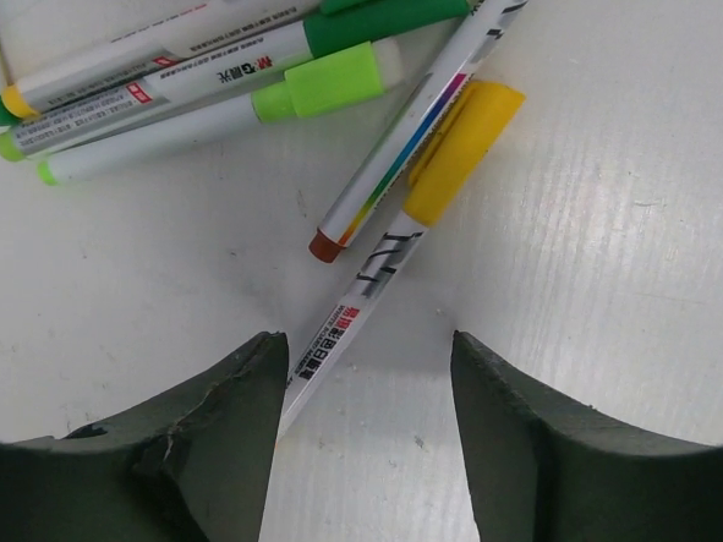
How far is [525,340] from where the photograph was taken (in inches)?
5.90

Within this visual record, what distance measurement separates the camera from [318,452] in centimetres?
17.1

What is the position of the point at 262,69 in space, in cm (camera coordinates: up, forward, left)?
(5.3, 12.8, 2.6)

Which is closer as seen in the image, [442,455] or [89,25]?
[89,25]

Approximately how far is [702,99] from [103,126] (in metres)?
0.17

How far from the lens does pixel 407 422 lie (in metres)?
0.16

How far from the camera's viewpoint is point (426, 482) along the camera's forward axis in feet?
0.56

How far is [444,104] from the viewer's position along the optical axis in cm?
12.5

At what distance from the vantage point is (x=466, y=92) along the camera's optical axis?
5.03 inches

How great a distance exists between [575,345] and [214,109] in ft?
0.42

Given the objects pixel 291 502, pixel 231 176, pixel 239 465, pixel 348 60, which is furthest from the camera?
pixel 291 502

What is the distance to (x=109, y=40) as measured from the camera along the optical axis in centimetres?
13.9

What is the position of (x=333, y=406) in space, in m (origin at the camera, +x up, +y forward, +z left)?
(-0.047, 0.165, 0.010)

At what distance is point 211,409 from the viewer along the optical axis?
0.09 metres

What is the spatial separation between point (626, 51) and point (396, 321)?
0.10 metres

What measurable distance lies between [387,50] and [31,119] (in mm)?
106

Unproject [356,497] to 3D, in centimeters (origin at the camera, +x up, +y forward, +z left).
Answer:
(-8.4, 17.4, 0.2)

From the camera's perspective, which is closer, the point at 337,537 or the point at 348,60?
the point at 348,60

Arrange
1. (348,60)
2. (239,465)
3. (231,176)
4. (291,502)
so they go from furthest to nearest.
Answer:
(291,502), (231,176), (348,60), (239,465)

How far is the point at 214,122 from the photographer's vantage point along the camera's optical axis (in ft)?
0.44

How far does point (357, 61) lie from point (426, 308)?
0.242 ft

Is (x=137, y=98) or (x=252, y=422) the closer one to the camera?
(x=252, y=422)

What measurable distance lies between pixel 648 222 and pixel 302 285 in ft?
0.34
